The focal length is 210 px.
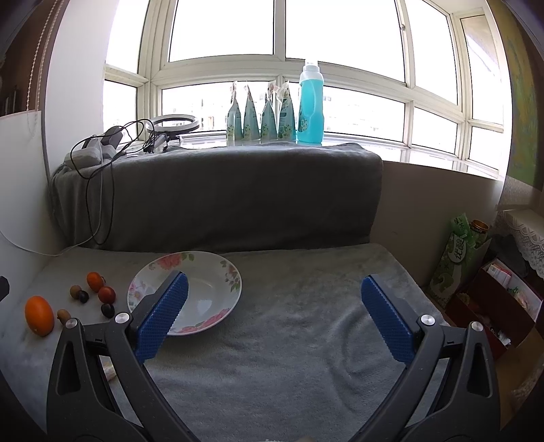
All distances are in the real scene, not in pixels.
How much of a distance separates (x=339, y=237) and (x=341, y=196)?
0.307 ft

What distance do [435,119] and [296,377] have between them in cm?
172.2

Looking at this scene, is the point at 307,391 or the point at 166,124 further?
the point at 166,124

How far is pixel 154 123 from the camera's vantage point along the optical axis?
2.553 feet

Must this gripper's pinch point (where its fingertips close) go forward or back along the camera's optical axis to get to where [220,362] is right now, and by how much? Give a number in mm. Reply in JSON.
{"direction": "forward", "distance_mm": 65}

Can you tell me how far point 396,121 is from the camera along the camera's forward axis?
111.5 centimetres

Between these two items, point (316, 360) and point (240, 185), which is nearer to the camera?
point (316, 360)

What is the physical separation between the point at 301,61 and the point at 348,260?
107.4 centimetres

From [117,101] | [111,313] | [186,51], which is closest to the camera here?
[111,313]

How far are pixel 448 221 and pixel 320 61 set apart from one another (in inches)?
41.07

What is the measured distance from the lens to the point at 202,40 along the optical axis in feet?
2.642

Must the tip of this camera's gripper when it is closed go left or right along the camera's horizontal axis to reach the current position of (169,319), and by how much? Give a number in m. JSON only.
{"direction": "left", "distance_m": 0.051}

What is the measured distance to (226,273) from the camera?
319 millimetres

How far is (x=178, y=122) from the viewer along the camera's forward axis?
2.788 feet

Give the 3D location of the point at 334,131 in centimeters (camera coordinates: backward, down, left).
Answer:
(-113.5, -49.4, -35.9)

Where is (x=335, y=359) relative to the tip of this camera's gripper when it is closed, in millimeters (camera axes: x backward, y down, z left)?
(-67, 135, -72)

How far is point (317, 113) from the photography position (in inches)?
24.15

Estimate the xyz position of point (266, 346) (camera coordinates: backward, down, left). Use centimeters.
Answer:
(-22.0, 16.2, 0.9)

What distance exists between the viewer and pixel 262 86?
3.217 feet

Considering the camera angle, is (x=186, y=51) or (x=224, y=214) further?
(x=186, y=51)

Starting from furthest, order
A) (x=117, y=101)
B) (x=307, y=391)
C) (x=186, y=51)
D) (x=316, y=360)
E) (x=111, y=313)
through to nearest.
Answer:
(x=186, y=51)
(x=117, y=101)
(x=111, y=313)
(x=316, y=360)
(x=307, y=391)

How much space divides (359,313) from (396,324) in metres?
0.230

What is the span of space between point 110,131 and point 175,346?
0.534 meters

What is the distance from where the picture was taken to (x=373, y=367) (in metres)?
0.176

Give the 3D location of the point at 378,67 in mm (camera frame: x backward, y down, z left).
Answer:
(-962, -932, -669)

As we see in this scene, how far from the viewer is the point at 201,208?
39.0cm

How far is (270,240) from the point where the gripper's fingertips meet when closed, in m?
0.300
